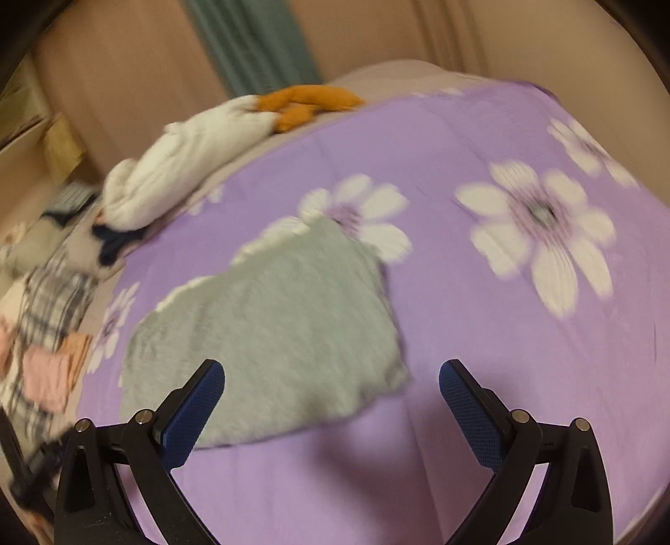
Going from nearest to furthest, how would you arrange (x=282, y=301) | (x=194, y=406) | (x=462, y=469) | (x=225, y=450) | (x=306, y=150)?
1. (x=194, y=406)
2. (x=462, y=469)
3. (x=225, y=450)
4. (x=282, y=301)
5. (x=306, y=150)

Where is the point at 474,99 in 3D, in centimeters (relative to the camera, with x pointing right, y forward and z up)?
(29.5, 37.7, 39.6)

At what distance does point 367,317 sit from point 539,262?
0.627 ft

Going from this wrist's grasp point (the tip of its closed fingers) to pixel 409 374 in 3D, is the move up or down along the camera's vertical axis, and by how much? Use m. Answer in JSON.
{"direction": "down", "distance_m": 0.034}

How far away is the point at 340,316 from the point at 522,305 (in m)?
0.171

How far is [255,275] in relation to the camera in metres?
0.313

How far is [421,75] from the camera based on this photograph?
63.8 cm

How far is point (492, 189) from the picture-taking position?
0.289 meters

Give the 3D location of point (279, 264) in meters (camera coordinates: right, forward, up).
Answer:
(-0.068, 0.312, 0.029)

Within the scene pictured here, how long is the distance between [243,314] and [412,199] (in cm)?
26.3

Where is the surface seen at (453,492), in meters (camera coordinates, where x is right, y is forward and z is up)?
(0.083, 0.124, -0.143)

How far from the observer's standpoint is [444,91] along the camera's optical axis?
1.321 ft

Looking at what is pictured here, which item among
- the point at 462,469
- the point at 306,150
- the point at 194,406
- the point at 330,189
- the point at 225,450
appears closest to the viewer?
the point at 194,406

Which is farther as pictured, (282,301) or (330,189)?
(330,189)

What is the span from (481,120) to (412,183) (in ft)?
0.785

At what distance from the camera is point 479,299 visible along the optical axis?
211mm

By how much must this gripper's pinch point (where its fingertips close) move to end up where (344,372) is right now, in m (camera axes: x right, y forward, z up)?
(0.007, 0.077, -0.033)

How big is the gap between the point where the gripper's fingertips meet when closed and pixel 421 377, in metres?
0.099

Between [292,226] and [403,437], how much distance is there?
331 mm

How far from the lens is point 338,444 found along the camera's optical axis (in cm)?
17.7

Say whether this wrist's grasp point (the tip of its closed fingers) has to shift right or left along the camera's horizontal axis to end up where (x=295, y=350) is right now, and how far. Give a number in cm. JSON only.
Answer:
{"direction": "left", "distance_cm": 3.5}

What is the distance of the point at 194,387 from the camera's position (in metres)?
0.083

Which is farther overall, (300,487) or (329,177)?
(329,177)

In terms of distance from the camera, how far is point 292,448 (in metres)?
0.185

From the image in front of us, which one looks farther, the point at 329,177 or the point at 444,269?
the point at 329,177

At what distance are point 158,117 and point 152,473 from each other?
1.575 metres

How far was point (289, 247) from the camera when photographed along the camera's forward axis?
323mm
